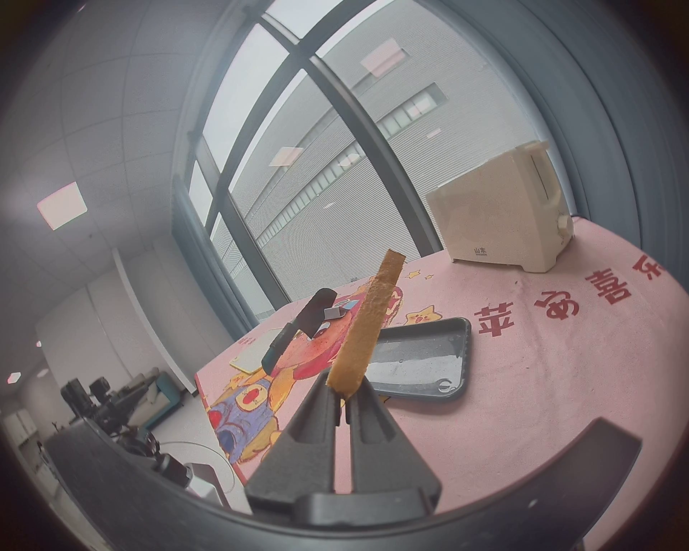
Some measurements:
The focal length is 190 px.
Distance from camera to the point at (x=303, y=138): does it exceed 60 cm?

yes

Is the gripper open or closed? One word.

Closed

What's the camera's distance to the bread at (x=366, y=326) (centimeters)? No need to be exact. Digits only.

7

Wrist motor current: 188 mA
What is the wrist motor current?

188 mA

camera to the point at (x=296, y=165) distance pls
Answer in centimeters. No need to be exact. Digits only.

105

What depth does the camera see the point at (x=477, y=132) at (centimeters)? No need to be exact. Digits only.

49

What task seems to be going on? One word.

Toasting

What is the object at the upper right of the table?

A beige toaster

